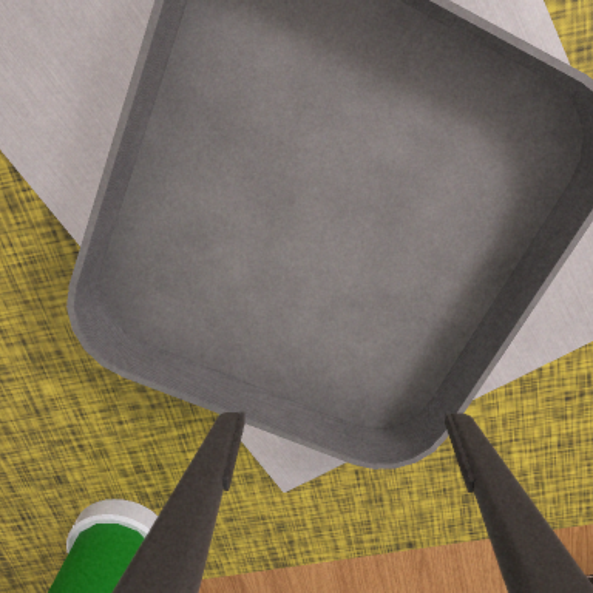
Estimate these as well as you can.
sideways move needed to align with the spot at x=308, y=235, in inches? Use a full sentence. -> The lateral offset of the spot at x=308, y=235 from the gripper fingertips is 0.8 in to the left.
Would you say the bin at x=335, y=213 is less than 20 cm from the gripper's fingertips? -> no
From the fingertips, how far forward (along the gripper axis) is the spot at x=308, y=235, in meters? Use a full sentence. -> Looking down the gripper's axis, the fingertips are behind the spot at x=308, y=235 by 0.244 m.
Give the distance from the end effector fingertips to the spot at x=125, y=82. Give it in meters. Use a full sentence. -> The separation between the fingertips and the spot at x=125, y=82 measures 0.299 m.
